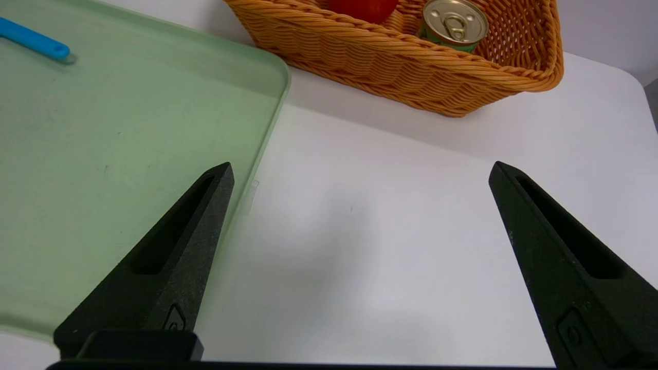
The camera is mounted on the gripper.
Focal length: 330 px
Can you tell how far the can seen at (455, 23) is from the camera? 328 mm
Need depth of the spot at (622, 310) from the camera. 63 mm
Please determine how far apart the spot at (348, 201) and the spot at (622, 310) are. 215 mm
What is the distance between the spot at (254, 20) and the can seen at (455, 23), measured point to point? 195 mm
